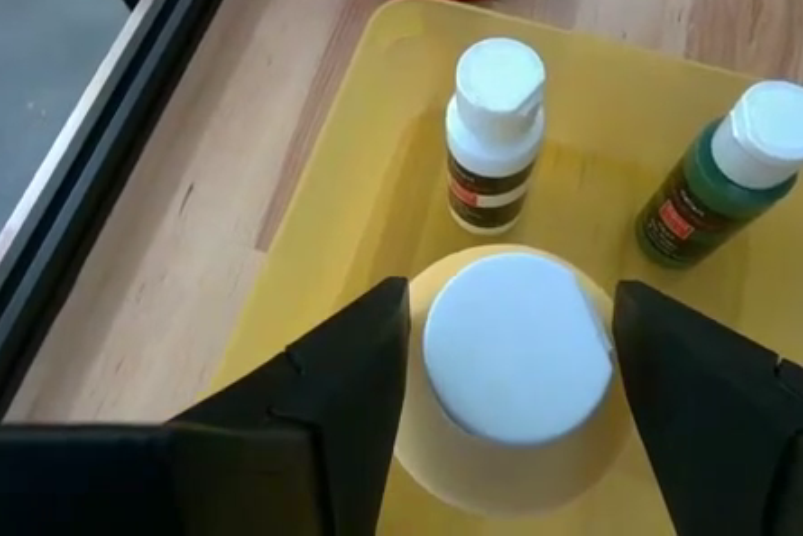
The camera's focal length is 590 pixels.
The side offset from the fingertips to the yellow tray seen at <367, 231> works out to 2 in left.
The camera sees the white cap seen at <771, 136> at a depth of 7 in.
The green bottle sits 4 in from the gripper's fingertips.
The camera's distance to the yellow tray comes out to 10 in.
To line up with the white cap seen at <771, 136>, the gripper must shift right.
